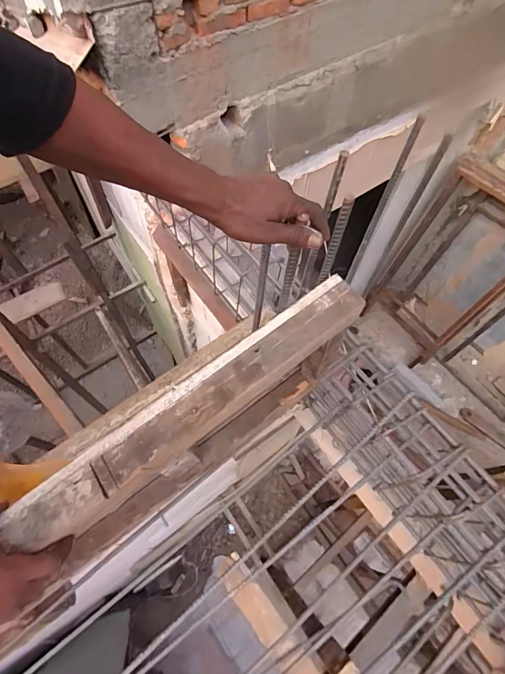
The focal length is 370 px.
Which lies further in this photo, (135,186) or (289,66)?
(289,66)

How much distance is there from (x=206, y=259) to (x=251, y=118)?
1.948ft

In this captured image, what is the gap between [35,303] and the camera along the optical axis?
2.487 meters

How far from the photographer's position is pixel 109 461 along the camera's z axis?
1.635 feet

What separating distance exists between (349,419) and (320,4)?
1406 millimetres

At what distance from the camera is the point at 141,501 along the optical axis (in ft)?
2.590

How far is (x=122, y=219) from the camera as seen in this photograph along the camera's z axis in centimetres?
200.6

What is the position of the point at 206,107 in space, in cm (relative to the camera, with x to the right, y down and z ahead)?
(-16.5, -83.2, 123.2)

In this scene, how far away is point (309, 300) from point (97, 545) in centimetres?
61.9

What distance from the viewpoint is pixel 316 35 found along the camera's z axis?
1.262 meters

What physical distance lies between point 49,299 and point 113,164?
2572 millimetres

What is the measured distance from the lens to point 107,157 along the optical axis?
11.56 inches

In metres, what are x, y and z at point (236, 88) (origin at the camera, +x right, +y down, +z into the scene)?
(-0.060, -0.904, 1.230)

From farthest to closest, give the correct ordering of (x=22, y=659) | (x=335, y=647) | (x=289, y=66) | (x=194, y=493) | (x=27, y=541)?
(x=22, y=659) → (x=194, y=493) → (x=289, y=66) → (x=335, y=647) → (x=27, y=541)

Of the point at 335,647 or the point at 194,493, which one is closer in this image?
the point at 335,647

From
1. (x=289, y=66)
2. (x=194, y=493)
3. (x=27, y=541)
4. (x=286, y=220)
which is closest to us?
(x=286, y=220)

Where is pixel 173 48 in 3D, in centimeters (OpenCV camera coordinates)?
(-23.6, -87.3, 100.2)

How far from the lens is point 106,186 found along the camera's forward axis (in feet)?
6.179

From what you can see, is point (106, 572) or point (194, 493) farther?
point (106, 572)

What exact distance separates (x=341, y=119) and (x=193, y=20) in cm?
85.8

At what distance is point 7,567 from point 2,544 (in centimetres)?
3.3

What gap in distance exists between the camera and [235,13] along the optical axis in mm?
1023

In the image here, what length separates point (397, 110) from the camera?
5.737 ft
